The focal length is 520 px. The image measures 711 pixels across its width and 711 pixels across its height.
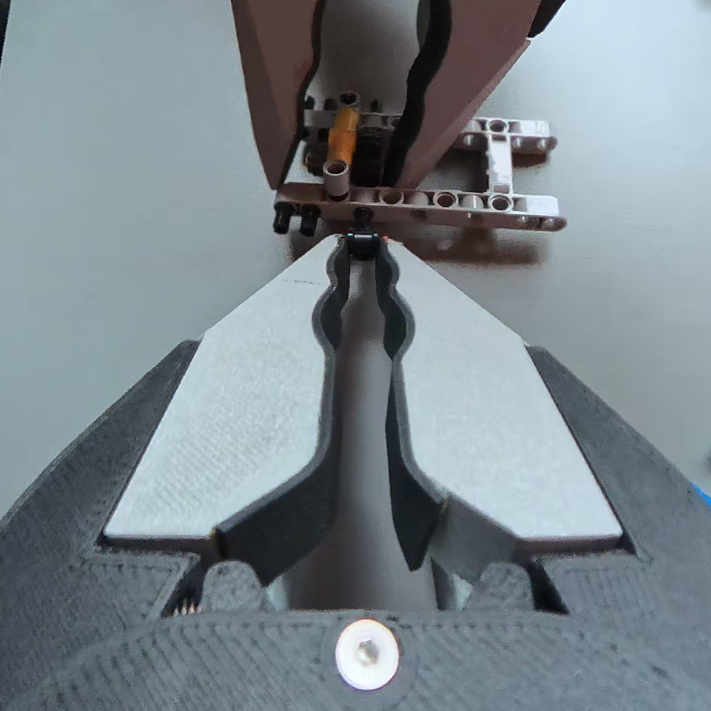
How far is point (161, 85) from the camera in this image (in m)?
0.193

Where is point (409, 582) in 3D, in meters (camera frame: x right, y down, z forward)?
(0.015, 0.058, 0.147)

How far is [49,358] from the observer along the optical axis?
0.174m

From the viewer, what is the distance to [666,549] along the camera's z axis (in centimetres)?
6.6

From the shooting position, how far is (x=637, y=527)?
6.8 cm

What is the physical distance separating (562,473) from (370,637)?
0.035 meters

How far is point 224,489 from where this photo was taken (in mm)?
72

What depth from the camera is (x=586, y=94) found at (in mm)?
170

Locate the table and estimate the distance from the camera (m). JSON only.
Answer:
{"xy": [118, 142], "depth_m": 0.190}

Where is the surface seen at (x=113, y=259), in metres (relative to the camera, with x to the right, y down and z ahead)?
(-0.083, -0.034, 0.179)

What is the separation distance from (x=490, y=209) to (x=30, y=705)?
139mm

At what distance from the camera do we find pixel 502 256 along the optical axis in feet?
0.531

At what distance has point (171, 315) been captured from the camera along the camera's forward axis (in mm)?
172

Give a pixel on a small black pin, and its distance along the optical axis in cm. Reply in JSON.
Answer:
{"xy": [361, 244], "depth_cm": 13.9}

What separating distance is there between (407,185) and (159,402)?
0.101m

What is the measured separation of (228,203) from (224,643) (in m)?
0.151
